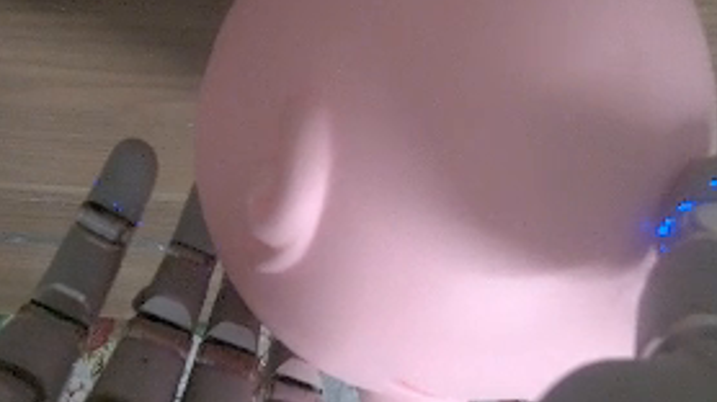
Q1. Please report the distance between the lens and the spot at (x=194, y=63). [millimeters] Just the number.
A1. 232

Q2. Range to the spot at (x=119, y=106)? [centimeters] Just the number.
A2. 25.5

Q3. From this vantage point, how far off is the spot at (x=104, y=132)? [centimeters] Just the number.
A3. 27.4

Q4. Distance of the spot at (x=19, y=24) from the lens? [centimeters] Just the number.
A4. 20.8

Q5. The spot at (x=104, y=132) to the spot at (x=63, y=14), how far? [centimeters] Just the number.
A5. 7.7

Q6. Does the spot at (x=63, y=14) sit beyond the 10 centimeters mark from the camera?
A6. yes

